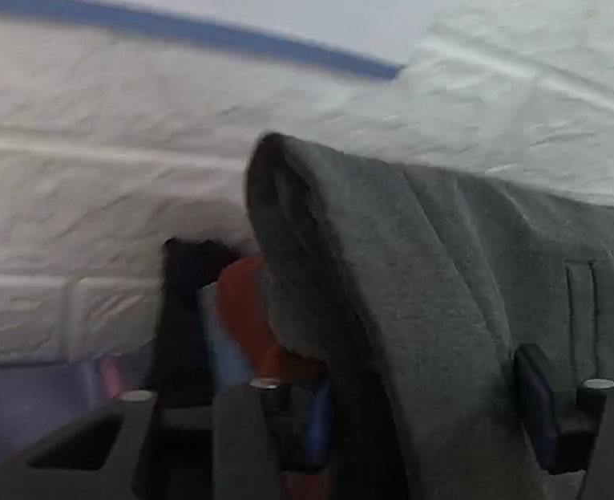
Estimate how far from the lens the point at (x=380, y=50) is.
(A) 22 cm
(B) 32 cm
(A)

The point at (x=156, y=112) is how far from the point at (x=380, y=50)?
(A) 9 cm
(B) 2 cm
(C) 4 cm
(A)

How far does the point at (x=156, y=112) lie from the point of view of this shot?
(A) 56 cm
(B) 91 cm
(C) 21 cm
(D) 35 cm
(C)

Depth of the point at (x=405, y=71) from the viewer?
(A) 24 cm
(B) 17 cm
(A)

